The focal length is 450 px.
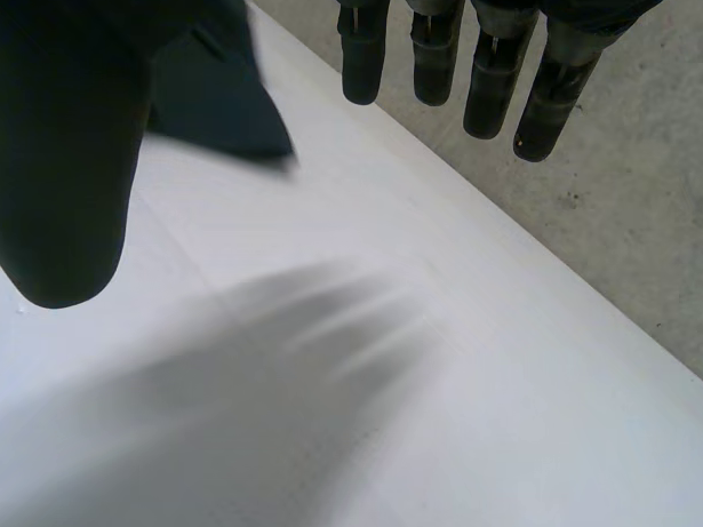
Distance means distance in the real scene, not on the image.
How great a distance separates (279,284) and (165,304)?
0.068 meters

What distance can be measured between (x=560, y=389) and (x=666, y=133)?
40.4cm

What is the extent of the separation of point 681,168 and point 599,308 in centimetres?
19.4

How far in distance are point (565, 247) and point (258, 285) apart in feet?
1.725

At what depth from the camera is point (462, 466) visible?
218 millimetres

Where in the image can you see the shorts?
(214, 104)

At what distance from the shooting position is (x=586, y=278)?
2.037ft

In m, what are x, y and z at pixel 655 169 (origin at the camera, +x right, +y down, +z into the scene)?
(0.379, -0.117, 0.560)

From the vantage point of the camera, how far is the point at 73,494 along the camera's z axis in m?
0.129

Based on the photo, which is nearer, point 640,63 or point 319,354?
point 319,354

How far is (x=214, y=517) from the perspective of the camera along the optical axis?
0.143 meters

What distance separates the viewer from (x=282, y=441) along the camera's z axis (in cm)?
17.6

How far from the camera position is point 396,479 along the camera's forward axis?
0.191 metres

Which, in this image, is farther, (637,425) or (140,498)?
(637,425)

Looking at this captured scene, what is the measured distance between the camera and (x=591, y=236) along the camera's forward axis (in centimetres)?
61.2

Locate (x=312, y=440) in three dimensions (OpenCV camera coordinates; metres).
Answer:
(-0.016, 0.072, 0.184)

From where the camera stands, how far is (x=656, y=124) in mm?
551

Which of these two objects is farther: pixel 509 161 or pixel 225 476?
pixel 509 161
